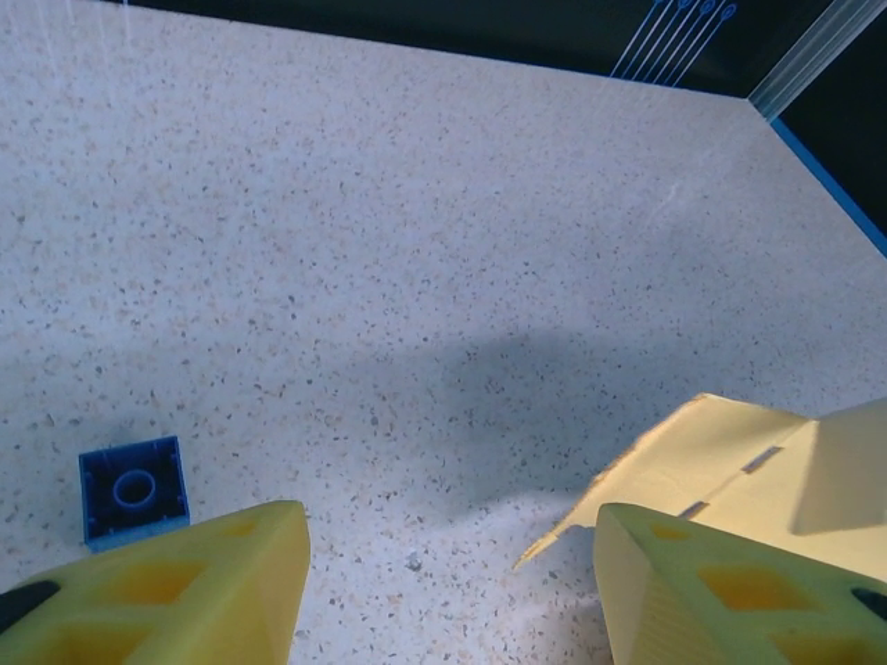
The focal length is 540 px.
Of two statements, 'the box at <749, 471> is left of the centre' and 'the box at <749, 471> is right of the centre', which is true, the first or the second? the second
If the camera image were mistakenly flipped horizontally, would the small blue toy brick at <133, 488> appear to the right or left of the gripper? right
